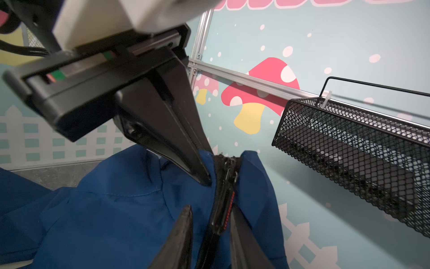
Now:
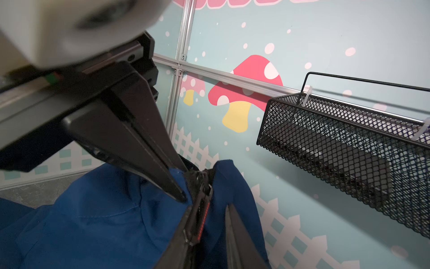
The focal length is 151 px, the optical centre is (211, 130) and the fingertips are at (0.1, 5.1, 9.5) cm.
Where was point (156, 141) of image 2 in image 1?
[190, 123]
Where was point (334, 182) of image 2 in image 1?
[353, 189]
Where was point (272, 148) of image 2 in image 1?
[288, 150]
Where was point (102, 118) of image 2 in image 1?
[147, 95]
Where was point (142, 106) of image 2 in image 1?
[180, 88]
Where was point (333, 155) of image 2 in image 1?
[354, 160]
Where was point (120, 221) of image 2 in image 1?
[144, 202]
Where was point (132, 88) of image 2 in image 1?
[173, 71]
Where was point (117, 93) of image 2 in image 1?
[161, 74]
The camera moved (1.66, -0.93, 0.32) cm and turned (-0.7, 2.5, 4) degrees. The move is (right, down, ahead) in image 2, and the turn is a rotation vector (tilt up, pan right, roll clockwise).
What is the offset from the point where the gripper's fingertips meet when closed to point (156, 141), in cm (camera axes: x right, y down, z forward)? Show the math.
In image 1: (190, 123)
Lens distortion: small
With the camera's turn undone = (190, 123) rotated by (0.7, -2.5, -4) degrees = (183, 123)
Parallax in x = 183 - 156 = 27 px
Pixels from centre = 183 - 211 = -28 px
Depth = (focal length · move right - pixels from centre · move ahead) / parallax = (151 · 1.66 - (-28) · 0.32) / 27 = (250.66 - (-8.96)) / 27 = 259.62 / 27 = 9.6 cm
Right of the camera = (x - centre x) · depth / focal length = (156 - 211) · 9.6 / 151 = -3.5 cm
Down from the camera = (y - centre y) · depth / focal length = (141 - 130) · 9.6 / 151 = 0.7 cm
Offset = (right, down, depth) - fingertips = (-3.5, 0.7, 9.6) - (0.1, 5.1, 9.5) = (-3.6, -4.4, 0.1) cm
Would closing now pinch that exact spot? no
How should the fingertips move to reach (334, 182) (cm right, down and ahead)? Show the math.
In image 1: (353, 189)
Lens distortion: small
With the camera's turn undone = (353, 189) rotated by (0.7, -2.5, -4) degrees = (344, 175)
Parallax in x = 344 - 334 = 10 px
Pixels from centre = 344 - 211 = 133 px
Depth = (focal length · move right - pixels from centre · move ahead) / parallax = (151 · 1.66 - 133 · 0.32) / 10 = (250.66 - 42.56) / 10 = 208.1 / 10 = 20.8 cm
Right of the camera ≈ 17.0 cm
Down from the camera ≈ 6.8 cm
Offset = (right, down, depth) - fingertips = (17.0, 6.8, 20.8) - (0.1, 5.1, 9.5) = (16.9, 1.7, 11.3) cm
Would closing now pinch that exact spot? no
